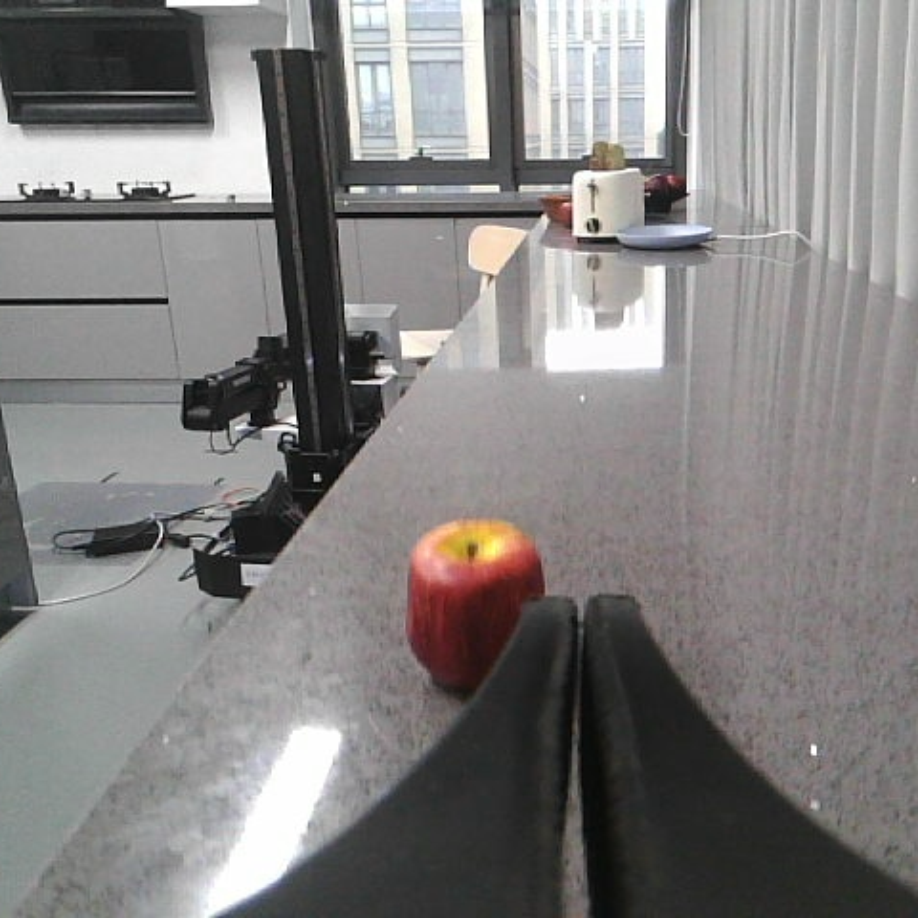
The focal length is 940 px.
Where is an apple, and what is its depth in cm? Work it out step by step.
Pixel: (475, 568)
Endpoints: (417, 658), (510, 524)
Size in the image = √((510 − 417)² + (658 − 524)²) = 163 px
Real size ≈ 7.5 cm
Distance = focal length × real size / size in the image = 940 × 7.5 / 163 = 43.3 cm
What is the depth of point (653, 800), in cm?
7.7
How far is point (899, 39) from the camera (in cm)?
150.6
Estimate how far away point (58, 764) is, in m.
1.78
